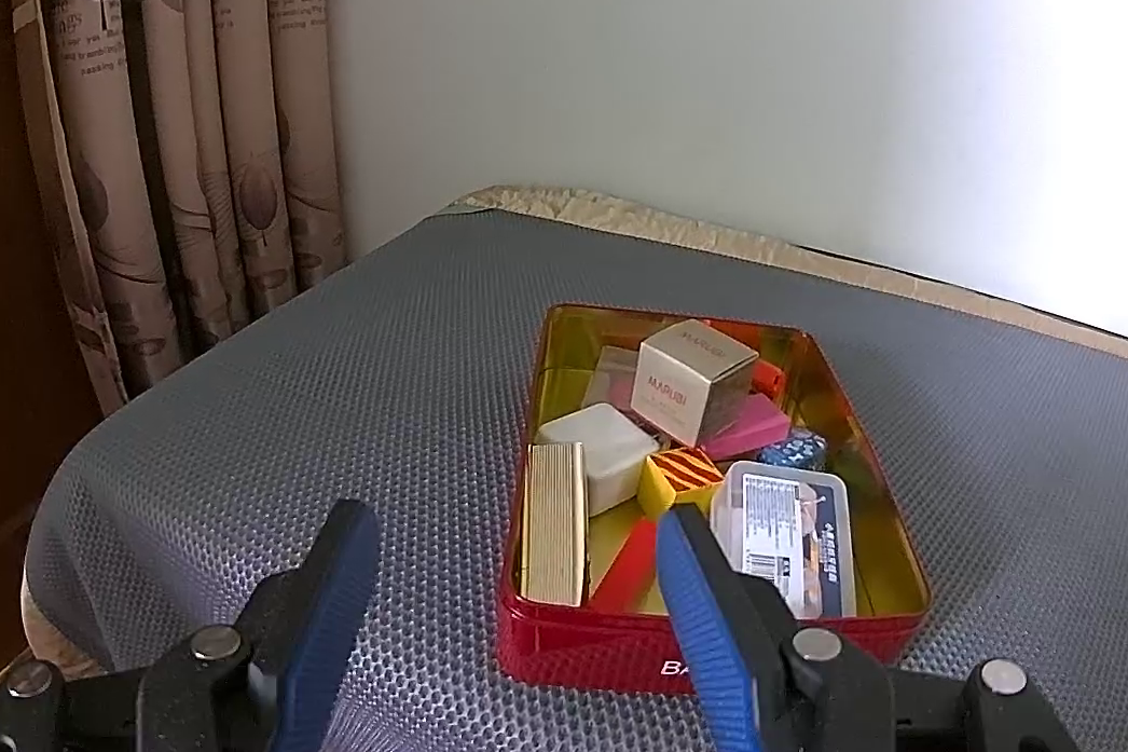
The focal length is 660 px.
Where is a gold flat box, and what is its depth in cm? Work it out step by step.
Position in the image: (558, 536)
Edges: (520, 523), (588, 524)
Apparent span = sqrt((588 - 520)^2 + (524 - 523)^2) = 68 px
Physical span ≈ 2.9 cm
Distance from the camera = focal length * physical span / apparent span = 660 * 2.9 / 68 = 28.1 cm
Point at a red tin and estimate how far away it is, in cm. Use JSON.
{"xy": [614, 644], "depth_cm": 22.2}
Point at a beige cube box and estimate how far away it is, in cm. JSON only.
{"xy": [692, 390], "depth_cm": 30.9}
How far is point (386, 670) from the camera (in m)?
0.26
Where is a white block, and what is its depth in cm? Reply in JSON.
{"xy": [595, 466], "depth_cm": 31.8}
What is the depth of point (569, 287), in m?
0.57
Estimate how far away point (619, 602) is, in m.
0.24
